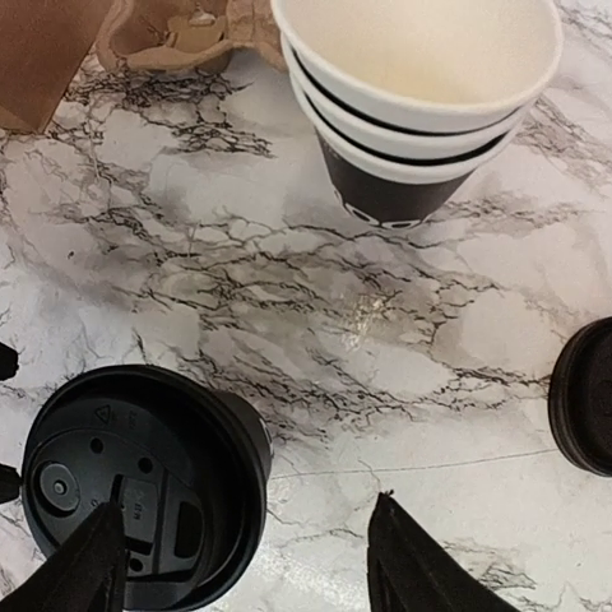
[request] The black lid at pixel column 604, row 385 within 300mm of the fingers' ends? Answer in JSON.
[reply] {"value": true}
